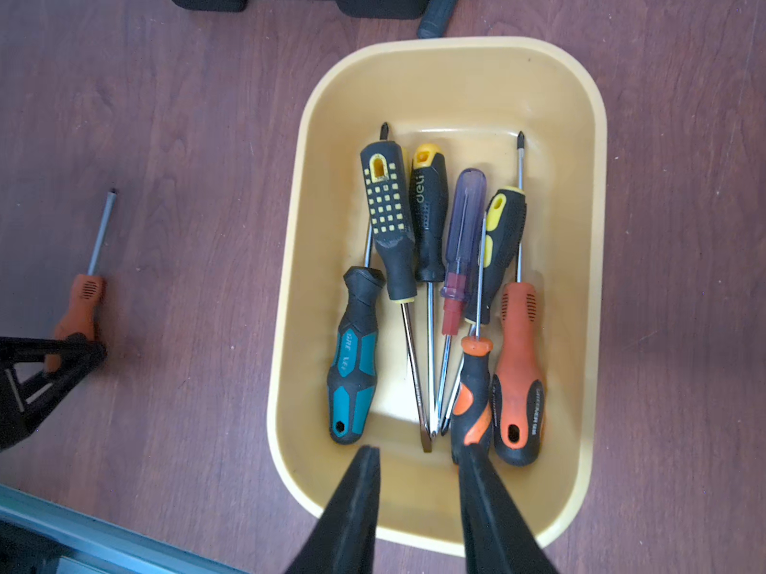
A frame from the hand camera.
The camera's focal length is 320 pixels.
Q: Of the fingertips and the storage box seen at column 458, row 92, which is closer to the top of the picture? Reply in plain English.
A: The storage box seen at column 458, row 92 is closer to the top edge than the fingertips.
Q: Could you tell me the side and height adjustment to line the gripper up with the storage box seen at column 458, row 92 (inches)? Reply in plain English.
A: Jog 0.8 inches to the right and 3.8 inches up.
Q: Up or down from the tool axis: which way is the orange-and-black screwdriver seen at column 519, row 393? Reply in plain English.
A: For pointing at the orange-and-black screwdriver seen at column 519, row 393, the required vertical shift in the end effector's frame is down.
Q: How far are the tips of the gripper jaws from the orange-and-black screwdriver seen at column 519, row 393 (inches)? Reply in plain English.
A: It measures 4.2 inches.
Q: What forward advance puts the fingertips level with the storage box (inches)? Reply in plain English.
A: 6.8 inches or so.
